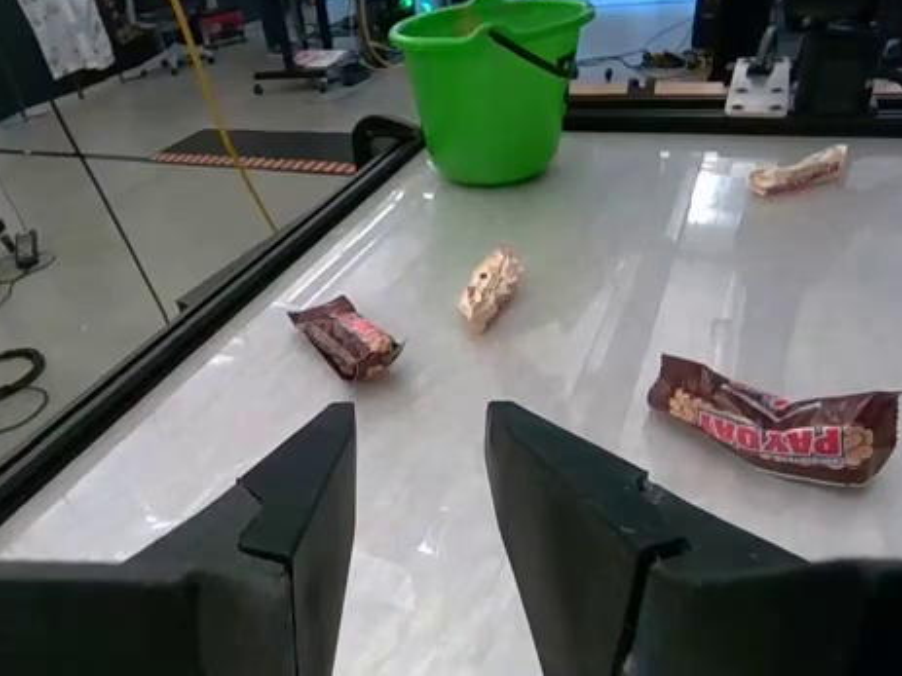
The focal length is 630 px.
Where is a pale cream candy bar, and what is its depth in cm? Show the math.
Pixel: (772, 180)
Endpoints: (753, 187), (844, 158)
Apparent span = √((844 − 753)² + (187 − 158)²) = 96 px
Actual span ≈ 7.1 cm
Distance = focal length × actual span / apparent span = 630 × 7.1 / 96 = 46.6 cm
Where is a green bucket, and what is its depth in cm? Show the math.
Pixel: (489, 49)
Endpoints: (420, 113), (573, 62)
Apparent span = √((573 − 420)² + (113 − 62)²) = 161 px
Actual span ≈ 12.8 cm
Distance = focal length × actual span / apparent span = 630 × 12.8 / 161 = 50.1 cm
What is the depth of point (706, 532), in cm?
6.3
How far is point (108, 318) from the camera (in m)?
2.141
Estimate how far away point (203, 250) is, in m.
2.440
